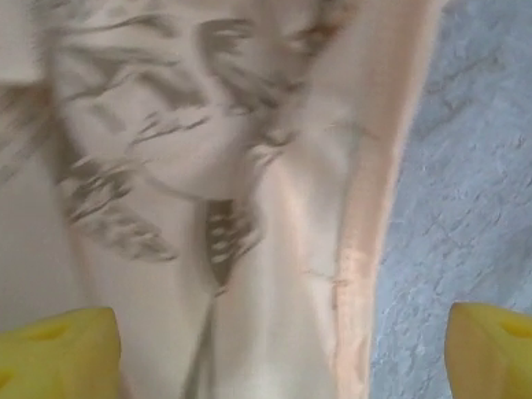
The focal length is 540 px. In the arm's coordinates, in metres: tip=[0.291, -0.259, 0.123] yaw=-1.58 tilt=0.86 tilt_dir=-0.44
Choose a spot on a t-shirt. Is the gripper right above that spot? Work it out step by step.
T-shirt: pixel (198, 106)
Spot straight below the gripper: (191, 326)
Error right in the image ~ -0.004 m
Error up in the image ~ 0.058 m
Image right, in the arm's axes = (cos(yaw), sin(yaw)) = (cos(-1.58), sin(-1.58)) = (-0.009, -1.000)
Image up, in the arm's axes = (-sin(yaw), cos(yaw)) = (1.000, -0.009)
Move = error right * image right + error up * image up = -0.004 * (-0.009, -1.000) + 0.058 * (1.000, -0.009) = (0.058, 0.003) m
New position = tip + move = (0.291, -0.259) + (0.058, 0.003) = (0.349, -0.256) m
Length of the move = sqrt(0.058**2 + 0.003**2) = 0.058 m
Lined up (within 0.02 m)? 0.058 >= 0.02, so no
